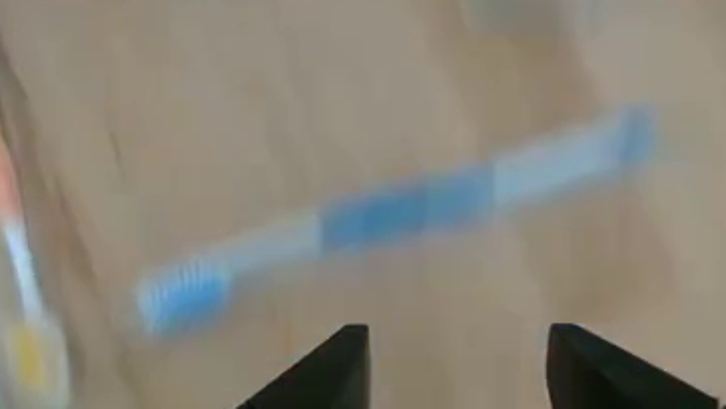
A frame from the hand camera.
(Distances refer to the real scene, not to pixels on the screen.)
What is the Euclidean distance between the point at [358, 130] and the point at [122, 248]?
I'd say 0.091 meters.

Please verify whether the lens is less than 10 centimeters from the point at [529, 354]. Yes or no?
no

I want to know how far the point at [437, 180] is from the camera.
Around 0.229 meters.

